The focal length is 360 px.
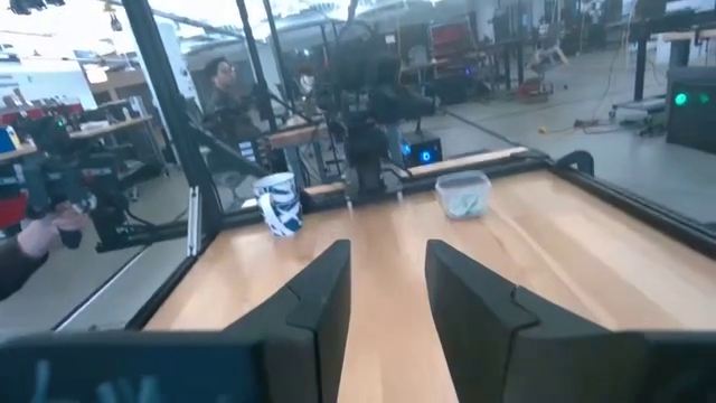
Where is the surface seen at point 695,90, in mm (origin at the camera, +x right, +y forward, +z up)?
(2578, 2717, 843)

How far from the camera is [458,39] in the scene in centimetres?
460.7

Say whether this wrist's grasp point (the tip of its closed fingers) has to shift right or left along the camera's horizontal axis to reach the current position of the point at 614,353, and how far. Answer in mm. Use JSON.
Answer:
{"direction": "right", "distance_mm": 18}

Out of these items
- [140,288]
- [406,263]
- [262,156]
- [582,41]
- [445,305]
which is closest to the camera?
[445,305]

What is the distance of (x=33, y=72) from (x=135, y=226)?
4.62 metres

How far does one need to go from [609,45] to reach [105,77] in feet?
20.76

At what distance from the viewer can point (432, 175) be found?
0.82 metres

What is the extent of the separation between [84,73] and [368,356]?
5.44 m

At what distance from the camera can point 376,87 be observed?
0.61m

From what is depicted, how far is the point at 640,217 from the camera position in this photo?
0.50 metres

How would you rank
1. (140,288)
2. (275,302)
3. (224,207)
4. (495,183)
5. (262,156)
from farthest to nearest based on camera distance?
(140,288) → (262,156) → (224,207) → (495,183) → (275,302)

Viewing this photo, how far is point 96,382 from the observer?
34 mm

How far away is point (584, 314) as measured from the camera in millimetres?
361

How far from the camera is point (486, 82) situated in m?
4.78

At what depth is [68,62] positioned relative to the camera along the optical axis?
165.48 inches

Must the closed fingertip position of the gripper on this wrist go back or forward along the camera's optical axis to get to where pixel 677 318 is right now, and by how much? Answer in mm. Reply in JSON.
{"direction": "forward", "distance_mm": 223}

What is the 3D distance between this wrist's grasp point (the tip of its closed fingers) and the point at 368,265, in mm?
437

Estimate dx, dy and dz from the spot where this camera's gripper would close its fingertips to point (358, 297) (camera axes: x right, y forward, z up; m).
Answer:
(-0.007, 0.362, -0.107)

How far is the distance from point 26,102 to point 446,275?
540.6 centimetres

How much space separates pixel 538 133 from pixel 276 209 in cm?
373.4

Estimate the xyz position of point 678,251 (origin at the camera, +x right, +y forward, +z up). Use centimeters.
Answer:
(38.0, 42.1, -5.9)

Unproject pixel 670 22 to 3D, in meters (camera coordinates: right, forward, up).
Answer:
(2.758, 3.135, 1.561)

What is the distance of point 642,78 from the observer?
146.66 inches

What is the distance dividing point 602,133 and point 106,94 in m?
5.67

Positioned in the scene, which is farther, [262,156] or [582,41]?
[582,41]

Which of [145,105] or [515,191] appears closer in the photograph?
[515,191]

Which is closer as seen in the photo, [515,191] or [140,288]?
[515,191]
